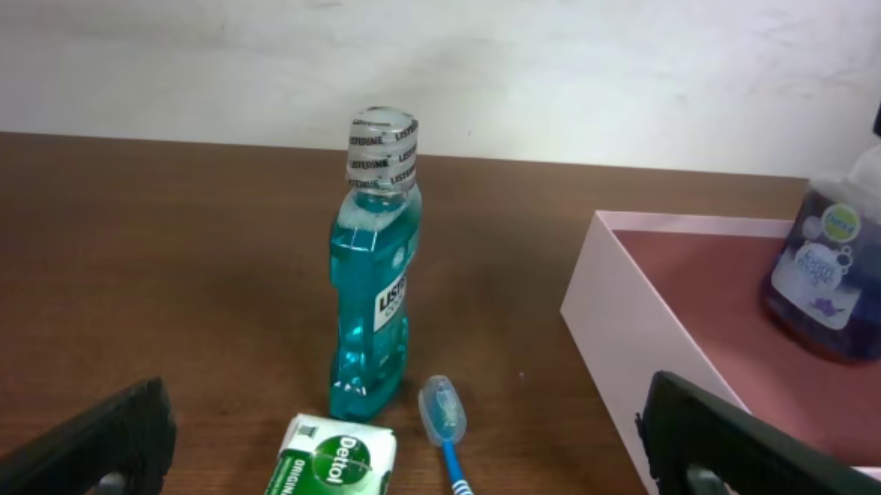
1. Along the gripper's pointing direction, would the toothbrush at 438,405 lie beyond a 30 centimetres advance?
Nope.
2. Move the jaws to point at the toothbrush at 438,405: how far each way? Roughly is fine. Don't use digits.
Right two centimetres and down fourteen centimetres.
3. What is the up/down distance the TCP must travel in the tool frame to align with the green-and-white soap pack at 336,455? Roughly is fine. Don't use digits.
Down thirteen centimetres.
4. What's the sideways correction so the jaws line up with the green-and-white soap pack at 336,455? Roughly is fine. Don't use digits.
Left four centimetres.
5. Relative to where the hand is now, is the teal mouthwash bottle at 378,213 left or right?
Left.
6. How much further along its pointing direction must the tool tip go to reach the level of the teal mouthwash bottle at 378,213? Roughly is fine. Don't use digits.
Thirteen centimetres.
